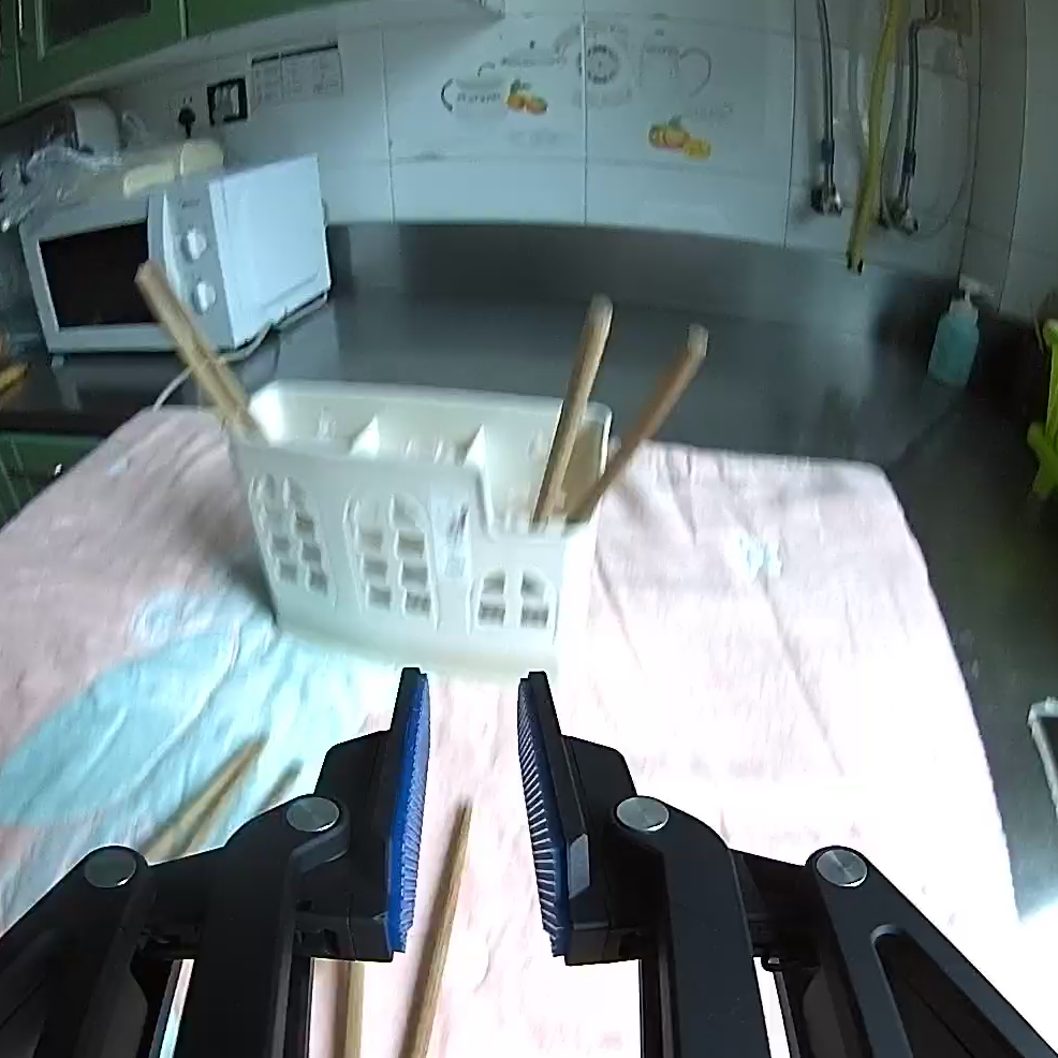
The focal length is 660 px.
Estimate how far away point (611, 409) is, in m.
0.68
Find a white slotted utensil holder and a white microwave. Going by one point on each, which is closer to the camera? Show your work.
White slotted utensil holder: at (425, 526), depth ≈ 31.7 cm
White microwave: at (178, 258), depth ≈ 79.1 cm
Compare the depths: 31.7 < 79.1
Answer: white slotted utensil holder
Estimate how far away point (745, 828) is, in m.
0.28
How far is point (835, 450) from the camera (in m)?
0.61
